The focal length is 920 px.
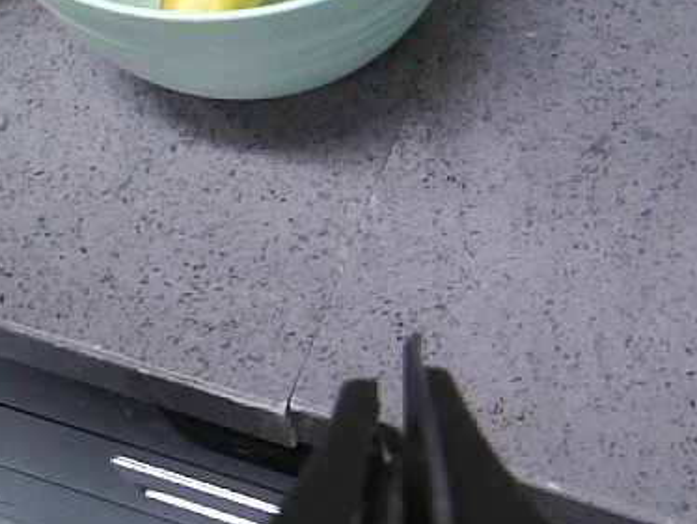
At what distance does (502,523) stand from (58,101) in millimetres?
369

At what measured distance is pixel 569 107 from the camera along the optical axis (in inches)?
15.38

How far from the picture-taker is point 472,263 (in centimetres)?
35.7

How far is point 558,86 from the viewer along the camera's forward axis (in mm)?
397

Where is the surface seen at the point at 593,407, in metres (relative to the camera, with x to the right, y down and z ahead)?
(0.087, 0.051, 0.326)

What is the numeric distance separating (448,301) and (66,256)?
0.498ft

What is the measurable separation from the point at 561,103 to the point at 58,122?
219mm

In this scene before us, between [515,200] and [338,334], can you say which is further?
[515,200]

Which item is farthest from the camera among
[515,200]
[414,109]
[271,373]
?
[414,109]

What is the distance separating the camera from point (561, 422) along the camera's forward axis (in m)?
0.325

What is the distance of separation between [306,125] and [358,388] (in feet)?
0.971

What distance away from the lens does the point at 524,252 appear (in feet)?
1.174

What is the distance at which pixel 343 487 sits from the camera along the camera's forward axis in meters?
0.087

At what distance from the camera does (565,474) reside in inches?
12.45

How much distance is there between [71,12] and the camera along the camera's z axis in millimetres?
316

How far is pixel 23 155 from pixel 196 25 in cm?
13.5

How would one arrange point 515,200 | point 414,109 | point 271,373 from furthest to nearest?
1. point 414,109
2. point 515,200
3. point 271,373

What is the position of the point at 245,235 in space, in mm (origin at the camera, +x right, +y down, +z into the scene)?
(-41, -11, 369)

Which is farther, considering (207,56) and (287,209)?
(287,209)

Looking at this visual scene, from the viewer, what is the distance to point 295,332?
0.347m

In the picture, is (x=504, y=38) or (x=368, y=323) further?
(x=504, y=38)

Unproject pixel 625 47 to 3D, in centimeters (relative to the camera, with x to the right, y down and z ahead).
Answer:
(12.5, -9.7, 40.5)

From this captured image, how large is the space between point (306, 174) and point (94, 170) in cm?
9.0
